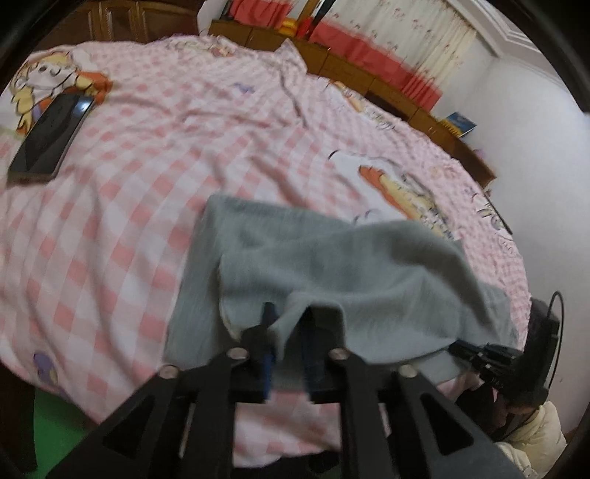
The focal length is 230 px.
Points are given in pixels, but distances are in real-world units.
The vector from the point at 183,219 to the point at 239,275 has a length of 6.4 cm.
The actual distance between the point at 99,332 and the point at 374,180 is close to 42.2 cm.
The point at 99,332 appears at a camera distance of 10.9 cm.
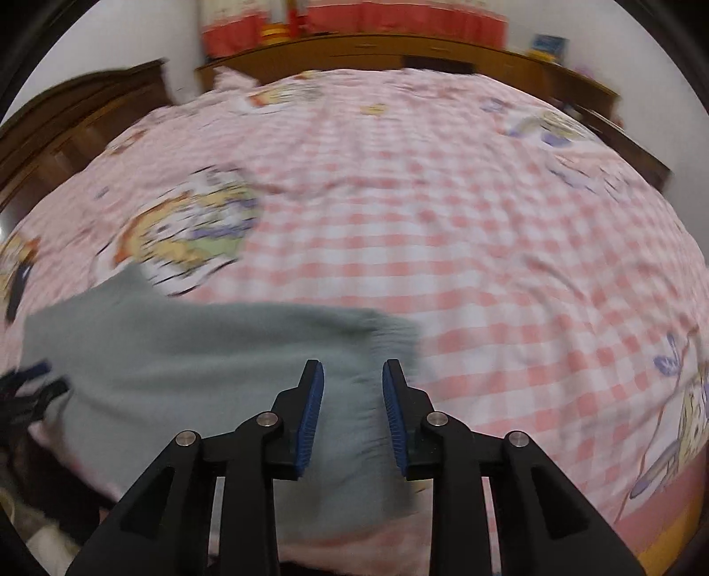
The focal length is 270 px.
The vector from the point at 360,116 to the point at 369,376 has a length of 47.9 cm.
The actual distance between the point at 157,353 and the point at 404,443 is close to 20.6 cm.
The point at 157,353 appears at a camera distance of 17.7 cm.
